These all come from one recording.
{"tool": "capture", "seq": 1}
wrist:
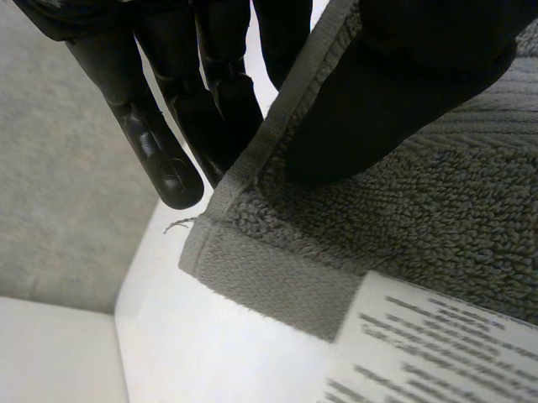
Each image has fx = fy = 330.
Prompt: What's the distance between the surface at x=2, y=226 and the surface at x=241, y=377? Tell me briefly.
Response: My estimate is 19.7 inches.

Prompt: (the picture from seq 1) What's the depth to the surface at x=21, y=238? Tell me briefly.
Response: That's 21.4 inches.

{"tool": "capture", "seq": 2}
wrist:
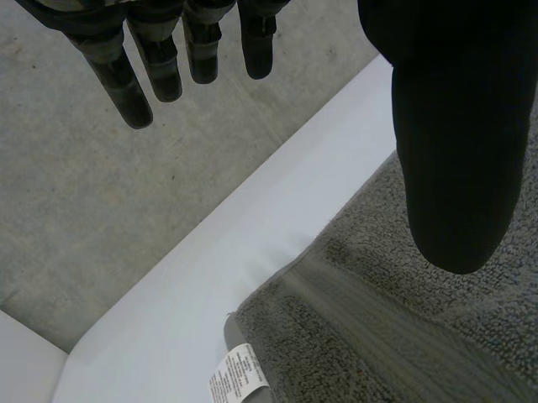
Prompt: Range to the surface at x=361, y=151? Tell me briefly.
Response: Around 15.9 inches.

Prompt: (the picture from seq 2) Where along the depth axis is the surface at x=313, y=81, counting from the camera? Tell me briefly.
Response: Around 27.3 inches.

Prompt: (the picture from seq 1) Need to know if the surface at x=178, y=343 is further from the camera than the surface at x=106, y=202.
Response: No

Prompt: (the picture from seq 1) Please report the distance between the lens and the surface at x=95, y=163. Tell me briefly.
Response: Roughly 22.5 inches.

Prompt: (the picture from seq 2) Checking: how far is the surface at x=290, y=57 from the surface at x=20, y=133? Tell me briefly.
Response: I'd say 19.8 inches.

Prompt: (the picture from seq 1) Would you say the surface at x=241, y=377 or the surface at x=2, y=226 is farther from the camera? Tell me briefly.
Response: The surface at x=2, y=226 is the more distant one.

